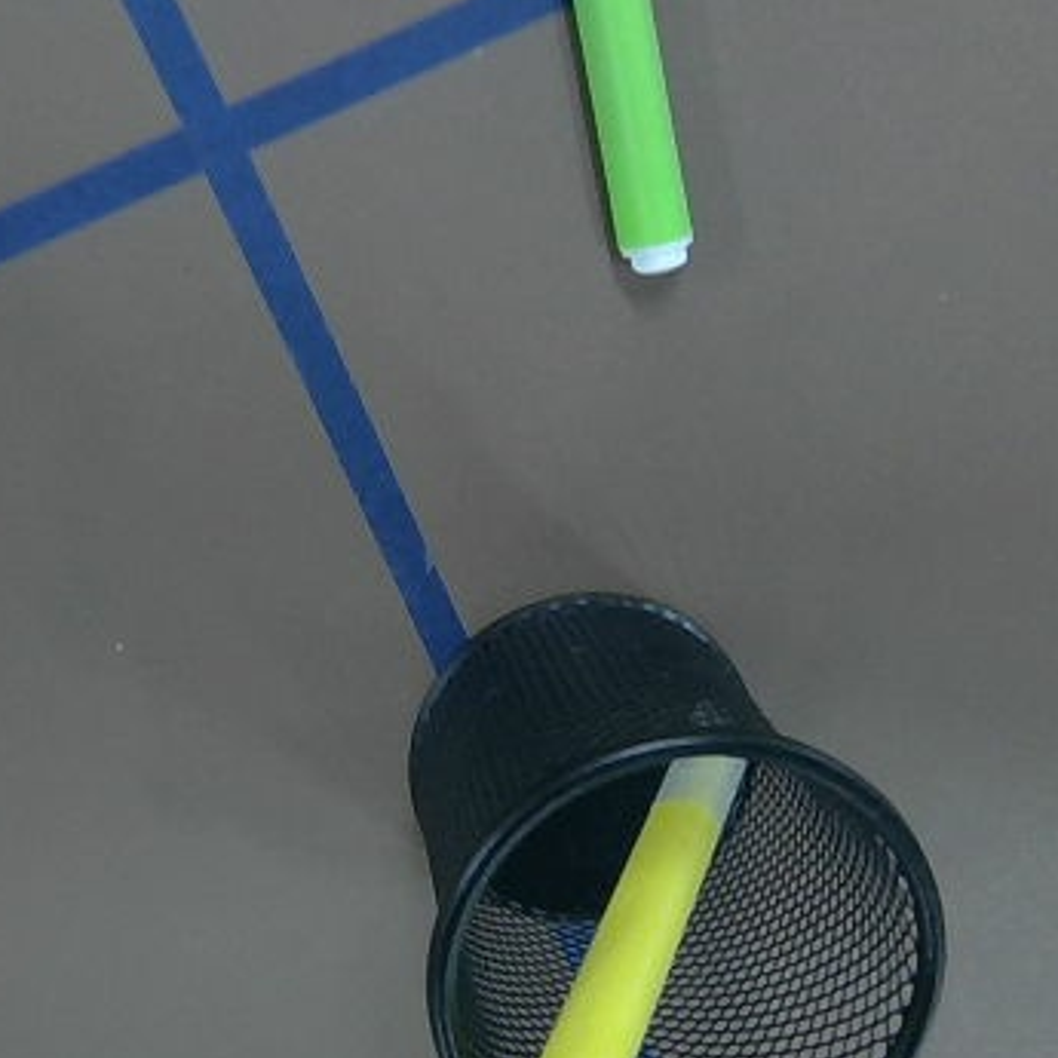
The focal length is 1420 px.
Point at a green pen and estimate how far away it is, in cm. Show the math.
Position in the image: (648, 231)
Opposite edges: (581, 40), (654, 27)
Size in pixels = sqrt((654 - 581)**2 + (40 - 27)**2) = 74 px
Real size ~ 1.5 cm
Depth = focal length * real size / size in pixels = 1420 * 1.5 / 74 = 28.8 cm
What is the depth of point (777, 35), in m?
0.30
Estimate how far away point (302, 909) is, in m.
0.34
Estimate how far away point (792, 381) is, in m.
0.32
